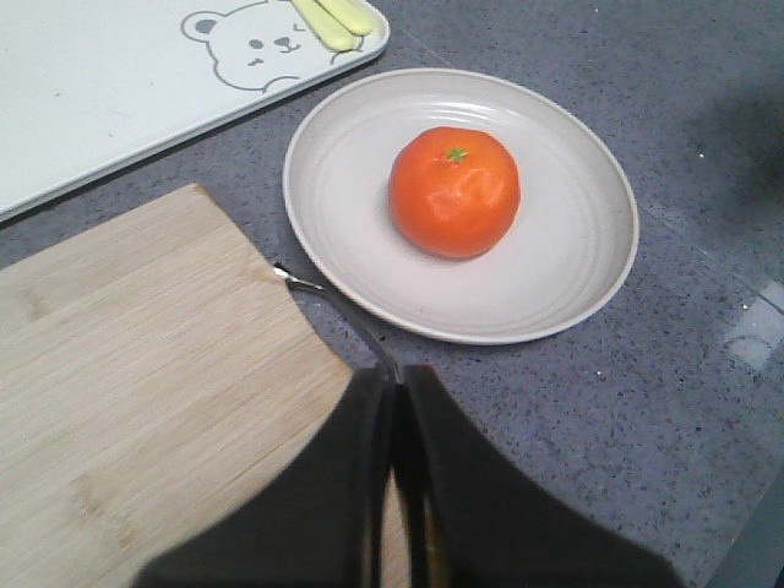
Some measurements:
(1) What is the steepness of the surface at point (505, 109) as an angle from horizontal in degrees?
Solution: 52
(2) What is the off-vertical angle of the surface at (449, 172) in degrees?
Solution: 66
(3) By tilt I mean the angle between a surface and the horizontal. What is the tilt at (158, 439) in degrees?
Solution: 2
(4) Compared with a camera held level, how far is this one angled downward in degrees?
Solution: 57
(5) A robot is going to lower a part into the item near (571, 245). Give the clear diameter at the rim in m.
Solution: 0.189
